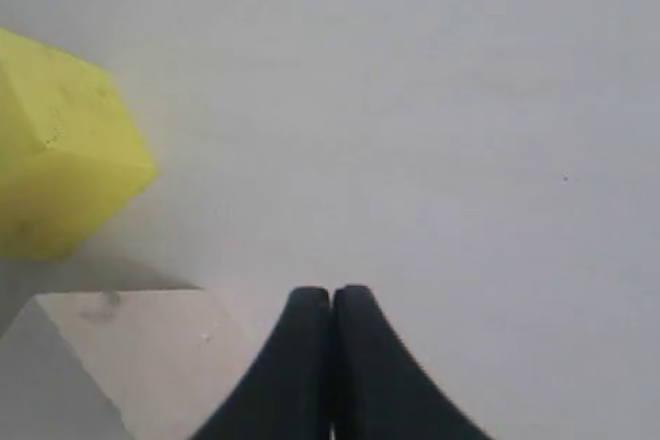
Do you need to move left to be aligned with the yellow cube? (Y/N) -> Y.
Forward distance along the gripper's pointing direction, fingertips to the yellow cube in inches? Round it. -> 5 inches.
